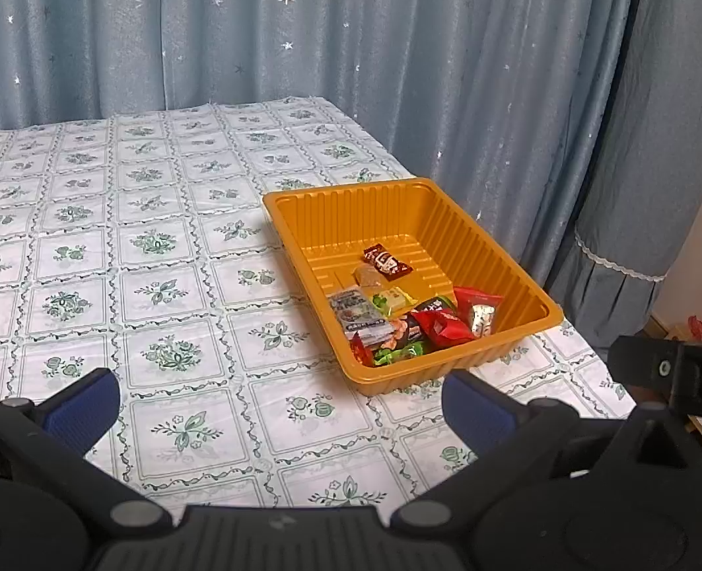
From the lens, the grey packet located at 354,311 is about 45.3 cm away.
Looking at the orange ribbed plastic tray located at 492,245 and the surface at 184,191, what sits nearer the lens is the orange ribbed plastic tray located at 492,245.
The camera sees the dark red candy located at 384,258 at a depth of 55.4 cm.
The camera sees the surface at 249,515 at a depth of 6.1 cm.
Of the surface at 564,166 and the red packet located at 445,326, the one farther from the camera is the surface at 564,166.
